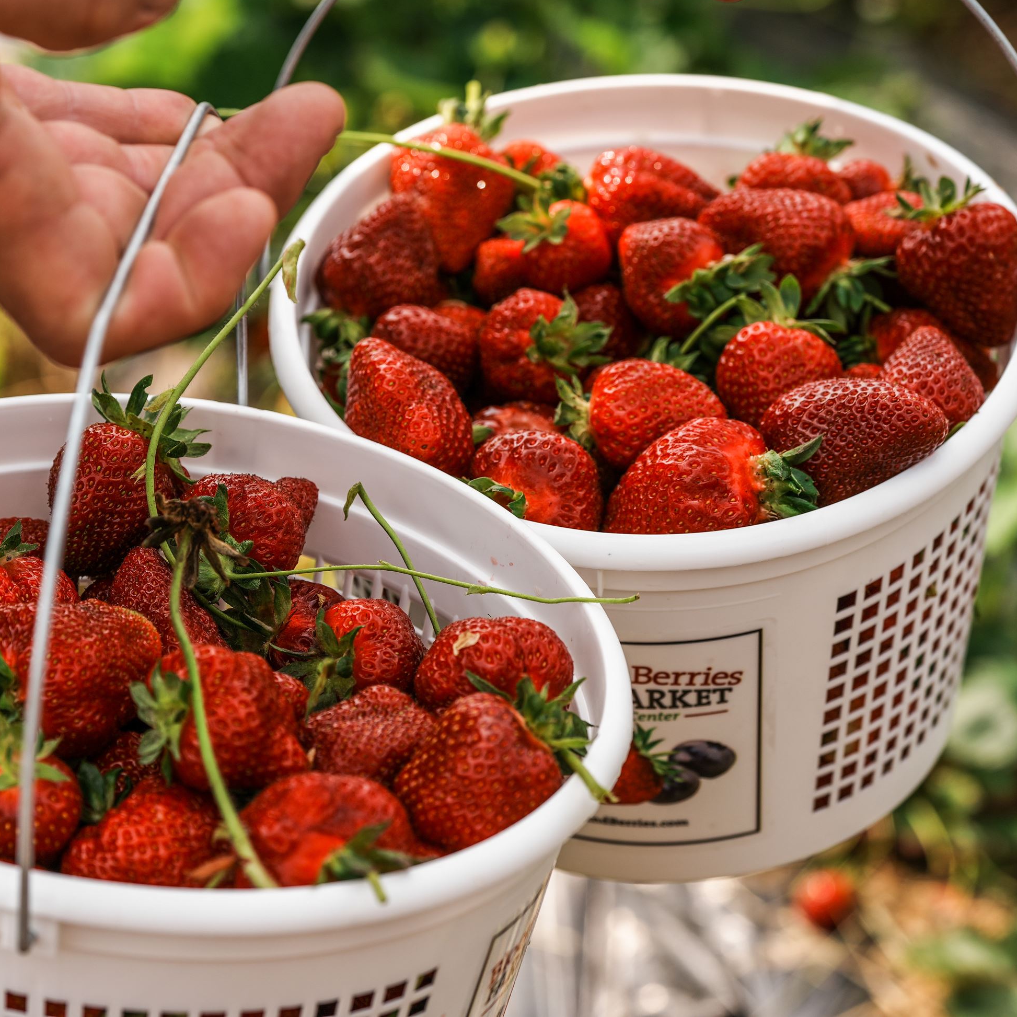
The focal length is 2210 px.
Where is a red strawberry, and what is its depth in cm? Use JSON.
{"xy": [709, 481], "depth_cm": 57.3}
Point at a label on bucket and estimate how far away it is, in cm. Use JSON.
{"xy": [689, 745], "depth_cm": 60.0}
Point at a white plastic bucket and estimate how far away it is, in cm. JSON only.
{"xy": [758, 591], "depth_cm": 57.0}
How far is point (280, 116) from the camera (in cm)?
49.5
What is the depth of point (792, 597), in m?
0.574
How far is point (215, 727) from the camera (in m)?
0.494
